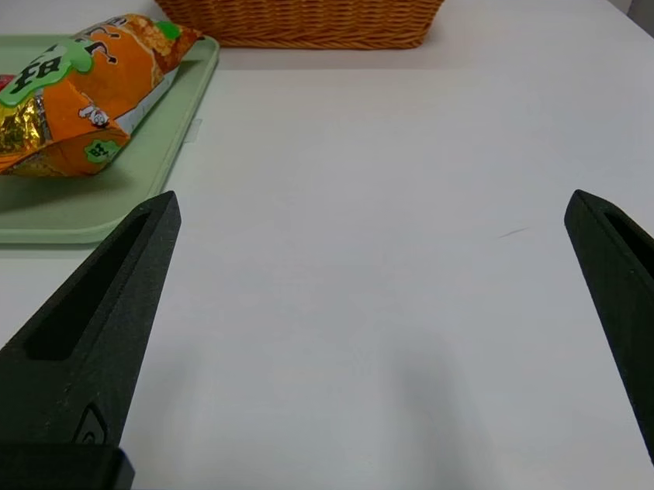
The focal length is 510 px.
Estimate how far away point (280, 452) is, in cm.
18.6
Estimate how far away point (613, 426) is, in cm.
19.2
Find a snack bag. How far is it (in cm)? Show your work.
Location: (53, 127)
Edge pixels: (21, 70), (109, 160)
Apparent size = √((109 - 21)² + (160 - 70)²) = 126 px
Real size ≈ 6.7 cm
Distance = focal length · real size / apparent size = 510 · 6.7 / 126 = 27.1 cm
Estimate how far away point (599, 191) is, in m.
0.300
